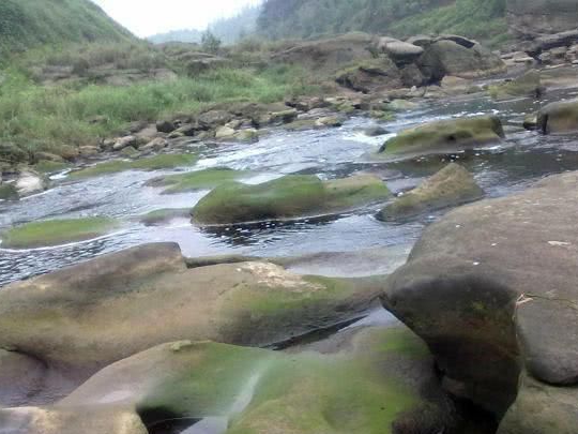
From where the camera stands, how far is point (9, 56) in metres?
44.2

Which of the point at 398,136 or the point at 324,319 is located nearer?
the point at 324,319

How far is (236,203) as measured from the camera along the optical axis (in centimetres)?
1083

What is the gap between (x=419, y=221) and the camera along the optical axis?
368 inches

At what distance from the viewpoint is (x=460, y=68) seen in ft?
119

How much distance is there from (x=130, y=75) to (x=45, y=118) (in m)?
14.8

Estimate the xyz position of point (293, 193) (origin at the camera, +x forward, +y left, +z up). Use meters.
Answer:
(10.79, -0.08, 0.37)

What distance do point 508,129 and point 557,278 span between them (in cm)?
1267

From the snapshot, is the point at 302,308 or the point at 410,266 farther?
the point at 302,308

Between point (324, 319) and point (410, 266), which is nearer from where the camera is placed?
point (410, 266)

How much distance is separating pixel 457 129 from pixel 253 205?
568 cm

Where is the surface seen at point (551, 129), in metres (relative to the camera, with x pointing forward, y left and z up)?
(14.48, -5.60, 1.87)

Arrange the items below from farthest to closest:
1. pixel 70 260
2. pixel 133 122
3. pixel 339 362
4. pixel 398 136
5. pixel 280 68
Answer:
pixel 280 68 → pixel 133 122 → pixel 398 136 → pixel 70 260 → pixel 339 362

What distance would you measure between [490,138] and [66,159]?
14.7m

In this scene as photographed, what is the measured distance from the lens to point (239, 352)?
5.04 metres

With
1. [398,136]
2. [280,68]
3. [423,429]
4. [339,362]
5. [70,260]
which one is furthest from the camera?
[280,68]

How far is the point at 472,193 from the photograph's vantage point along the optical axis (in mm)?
10169

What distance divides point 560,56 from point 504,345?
3764 centimetres

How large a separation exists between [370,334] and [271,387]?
1138mm

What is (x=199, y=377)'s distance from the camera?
472 cm

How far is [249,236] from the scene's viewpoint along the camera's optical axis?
9922 mm

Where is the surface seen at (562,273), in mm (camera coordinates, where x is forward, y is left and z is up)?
(3869, -1559, -323)

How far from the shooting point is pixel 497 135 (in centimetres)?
1439
